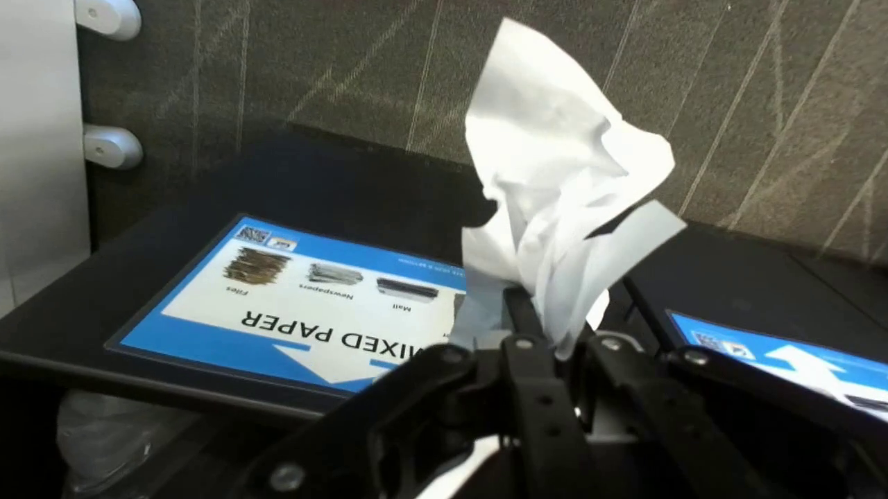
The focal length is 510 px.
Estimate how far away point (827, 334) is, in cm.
65.1
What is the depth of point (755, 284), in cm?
75.0
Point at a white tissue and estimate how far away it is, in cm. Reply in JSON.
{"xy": [569, 163], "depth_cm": 16.7}
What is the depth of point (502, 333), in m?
0.137
